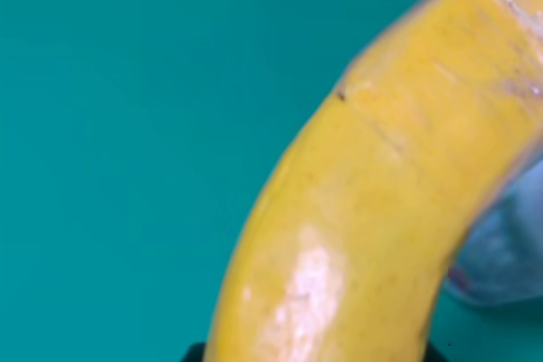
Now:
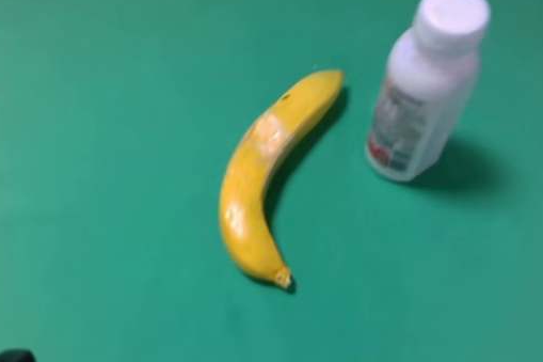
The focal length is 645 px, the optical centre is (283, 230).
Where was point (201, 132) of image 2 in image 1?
[176, 182]
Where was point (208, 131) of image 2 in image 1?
[188, 181]
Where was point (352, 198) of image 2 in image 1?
hidden
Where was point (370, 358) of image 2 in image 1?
out of view
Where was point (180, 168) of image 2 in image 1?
[137, 242]
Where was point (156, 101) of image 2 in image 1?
[109, 115]
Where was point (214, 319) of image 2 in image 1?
out of view
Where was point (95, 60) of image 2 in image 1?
[15, 22]
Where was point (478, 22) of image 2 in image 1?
out of view
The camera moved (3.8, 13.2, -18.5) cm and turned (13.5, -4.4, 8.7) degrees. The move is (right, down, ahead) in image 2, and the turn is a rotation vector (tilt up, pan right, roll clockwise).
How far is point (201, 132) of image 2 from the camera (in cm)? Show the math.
Same point in image 1: (176, 182)
Lens distortion: small
Corrected for the turn = (176, 182) rotated by (-13.5, 4.4, -8.7) degrees = (231, 347)
Parallax in y = 347 - 132 = 215 px
Pixels from centre = 347 - 230 = 117 px
Depth = (focal length * move down - pixels from centre * move ahead) / parallax = (645 * 13.2 - 117 * (-18.5)) / 215 = (8514 - (-2164.5)) / 215 = 10678.5 / 215 = 49.7 cm
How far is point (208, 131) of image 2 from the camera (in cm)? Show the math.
Same point in image 1: (188, 181)
Lens distortion: small
Corrected for the turn = (188, 181) rotated by (-13.5, 4.4, -8.7) degrees = (243, 345)
Parallax in y = 345 - 131 = 214 px
Pixels from centre = 345 - 230 = 115 px
Depth = (focal length * move down - pixels from centre * move ahead) / parallax = (645 * 13.2 - 115 * (-18.5)) / 214 = (8514 - (-2127.5)) / 214 = 10641.5 / 214 = 49.7 cm
